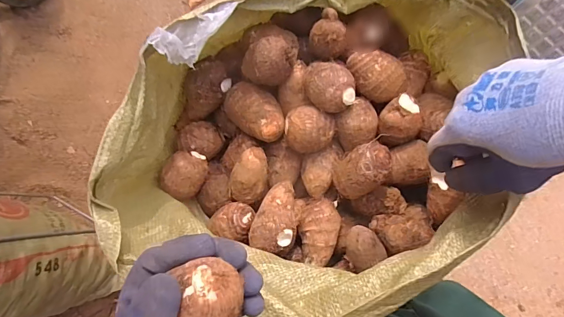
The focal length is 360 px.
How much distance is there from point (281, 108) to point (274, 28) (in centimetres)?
10.3

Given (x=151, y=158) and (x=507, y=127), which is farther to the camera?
(x=151, y=158)

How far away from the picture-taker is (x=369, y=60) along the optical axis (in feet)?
1.31

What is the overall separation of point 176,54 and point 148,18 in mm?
1215

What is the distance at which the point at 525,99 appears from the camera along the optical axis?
0.715 feet

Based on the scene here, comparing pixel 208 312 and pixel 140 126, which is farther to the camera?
pixel 140 126

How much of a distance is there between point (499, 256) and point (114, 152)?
1.25 metres

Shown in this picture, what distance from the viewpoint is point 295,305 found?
12.89 inches

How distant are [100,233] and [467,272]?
118.3 cm

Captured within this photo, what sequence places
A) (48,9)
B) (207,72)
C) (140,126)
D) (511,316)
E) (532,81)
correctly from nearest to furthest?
(532,81) → (140,126) → (207,72) → (511,316) → (48,9)

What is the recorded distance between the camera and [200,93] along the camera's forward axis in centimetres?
44.0

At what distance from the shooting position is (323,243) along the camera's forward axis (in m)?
0.39

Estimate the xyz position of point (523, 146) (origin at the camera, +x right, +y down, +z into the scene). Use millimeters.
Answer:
(147, -7, 217)

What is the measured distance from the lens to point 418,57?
0.45 meters

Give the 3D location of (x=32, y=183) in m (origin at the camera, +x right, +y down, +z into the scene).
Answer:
(-0.874, 0.087, 1.255)

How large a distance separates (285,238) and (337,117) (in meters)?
0.15

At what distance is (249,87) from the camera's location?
43.2 centimetres

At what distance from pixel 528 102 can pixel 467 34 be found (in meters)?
0.17

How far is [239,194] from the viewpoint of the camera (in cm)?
42.2

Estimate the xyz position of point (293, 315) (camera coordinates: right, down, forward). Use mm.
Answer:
(9, 128, 292)

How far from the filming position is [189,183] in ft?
1.41

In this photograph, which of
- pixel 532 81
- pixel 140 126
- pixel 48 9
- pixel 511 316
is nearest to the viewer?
pixel 532 81

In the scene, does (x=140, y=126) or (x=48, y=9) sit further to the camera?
(x=48, y=9)
